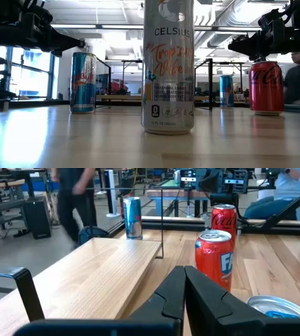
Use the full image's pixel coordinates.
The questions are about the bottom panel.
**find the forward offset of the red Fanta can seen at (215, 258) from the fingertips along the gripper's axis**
20.7 cm

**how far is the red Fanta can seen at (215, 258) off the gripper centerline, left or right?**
Right by 6.7 cm

